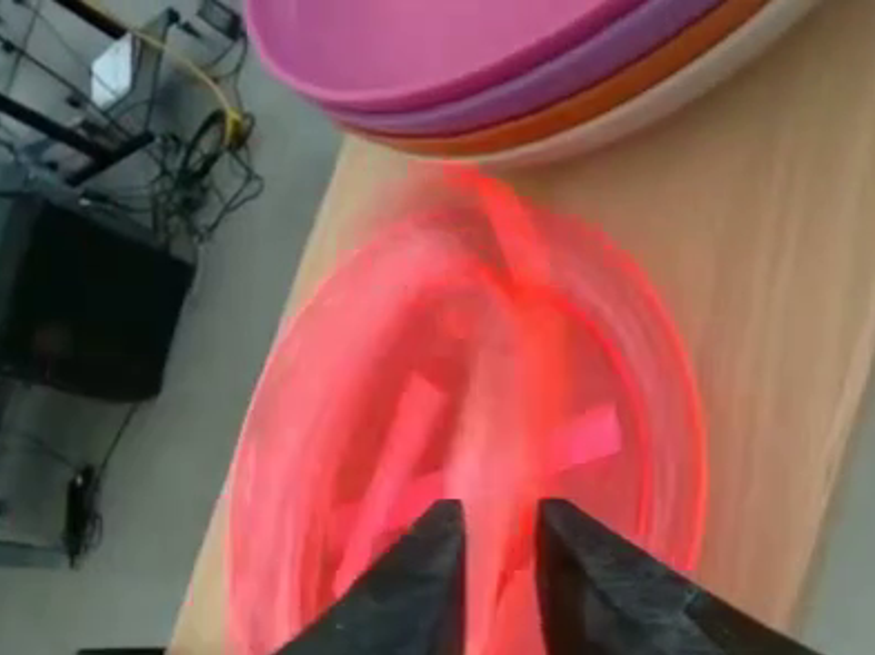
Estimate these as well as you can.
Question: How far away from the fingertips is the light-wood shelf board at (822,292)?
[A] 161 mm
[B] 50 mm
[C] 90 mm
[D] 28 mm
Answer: C

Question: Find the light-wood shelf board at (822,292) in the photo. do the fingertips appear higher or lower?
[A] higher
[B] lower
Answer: B

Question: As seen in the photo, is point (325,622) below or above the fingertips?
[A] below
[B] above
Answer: A

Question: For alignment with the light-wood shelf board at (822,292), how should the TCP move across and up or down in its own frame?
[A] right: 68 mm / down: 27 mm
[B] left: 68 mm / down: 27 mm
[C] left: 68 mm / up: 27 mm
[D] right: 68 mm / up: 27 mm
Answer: D

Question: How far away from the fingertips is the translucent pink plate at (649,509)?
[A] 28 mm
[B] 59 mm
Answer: B

